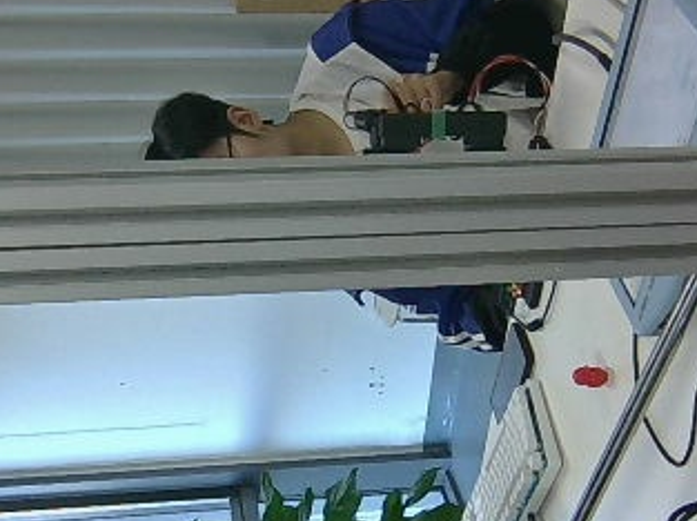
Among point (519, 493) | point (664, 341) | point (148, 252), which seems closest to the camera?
point (148, 252)

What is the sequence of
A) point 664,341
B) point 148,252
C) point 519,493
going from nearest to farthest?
point 148,252
point 664,341
point 519,493

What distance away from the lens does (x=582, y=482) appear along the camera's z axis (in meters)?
1.19

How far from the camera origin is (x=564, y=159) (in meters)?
0.52

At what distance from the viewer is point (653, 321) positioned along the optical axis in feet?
3.15

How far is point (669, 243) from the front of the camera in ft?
1.76

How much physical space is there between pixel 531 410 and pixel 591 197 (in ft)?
2.68

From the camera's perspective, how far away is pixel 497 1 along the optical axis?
5.001 feet

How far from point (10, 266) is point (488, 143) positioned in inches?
33.95

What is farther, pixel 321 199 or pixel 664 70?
pixel 664 70

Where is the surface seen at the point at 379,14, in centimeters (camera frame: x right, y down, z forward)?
(4.6, -37.4, 163.1)

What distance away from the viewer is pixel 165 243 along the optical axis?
48.7 centimetres

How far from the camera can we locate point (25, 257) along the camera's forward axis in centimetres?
47.6

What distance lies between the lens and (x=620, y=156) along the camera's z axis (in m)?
0.52

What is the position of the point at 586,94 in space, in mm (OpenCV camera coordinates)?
(256, -177, 1157)

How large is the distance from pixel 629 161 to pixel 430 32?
3.567ft

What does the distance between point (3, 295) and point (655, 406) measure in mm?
716

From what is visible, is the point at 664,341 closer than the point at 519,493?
Yes

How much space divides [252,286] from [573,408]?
2.567ft

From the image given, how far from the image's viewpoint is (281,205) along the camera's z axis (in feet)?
1.62

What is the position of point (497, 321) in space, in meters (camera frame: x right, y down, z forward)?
(0.232, 0.096, 1.627)

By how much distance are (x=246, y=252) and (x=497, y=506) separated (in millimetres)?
1007

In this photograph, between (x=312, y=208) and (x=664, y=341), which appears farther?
(x=664, y=341)
